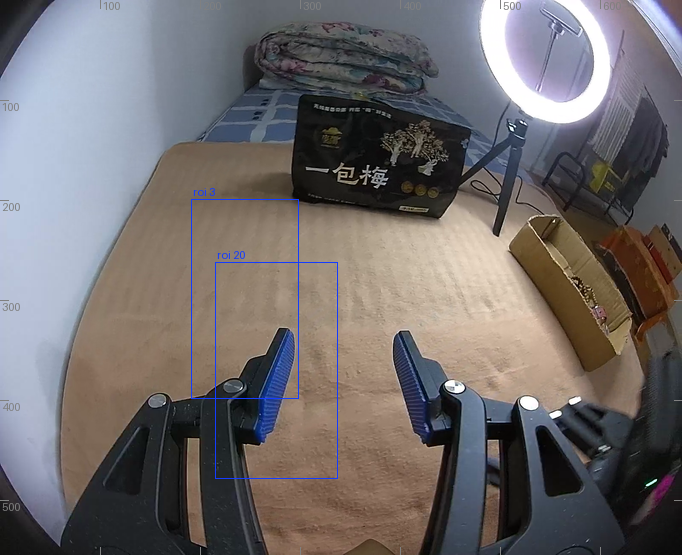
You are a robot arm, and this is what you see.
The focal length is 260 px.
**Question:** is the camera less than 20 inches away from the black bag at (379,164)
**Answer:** yes

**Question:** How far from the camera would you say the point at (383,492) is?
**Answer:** 6.1 inches

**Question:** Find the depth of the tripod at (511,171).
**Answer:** 14.0 inches

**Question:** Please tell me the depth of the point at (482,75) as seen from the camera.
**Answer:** 45.9 inches

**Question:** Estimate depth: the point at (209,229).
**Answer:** 11.7 inches

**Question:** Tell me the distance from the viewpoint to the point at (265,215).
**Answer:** 13.0 inches

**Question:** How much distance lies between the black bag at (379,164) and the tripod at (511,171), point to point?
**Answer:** 9.4 inches

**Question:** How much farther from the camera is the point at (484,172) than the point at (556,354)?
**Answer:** 12.4 inches

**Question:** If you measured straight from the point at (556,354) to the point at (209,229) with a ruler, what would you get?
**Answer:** 19.2 inches

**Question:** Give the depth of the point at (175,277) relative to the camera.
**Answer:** 9.6 inches

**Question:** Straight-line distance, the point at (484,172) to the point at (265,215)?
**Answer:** 21.8 inches

